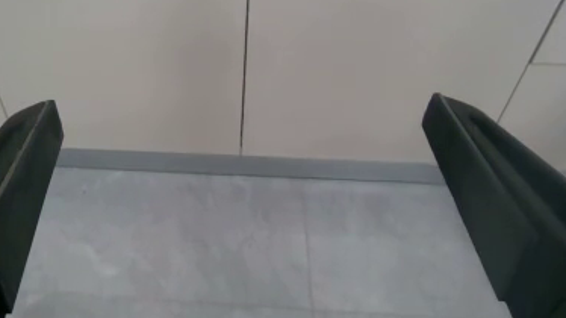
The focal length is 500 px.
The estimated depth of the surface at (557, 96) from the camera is 80.5 cm.
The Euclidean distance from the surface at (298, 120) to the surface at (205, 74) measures 17.6 cm.
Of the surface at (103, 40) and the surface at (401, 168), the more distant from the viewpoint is the surface at (401, 168).
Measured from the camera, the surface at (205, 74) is 72.4 cm away.
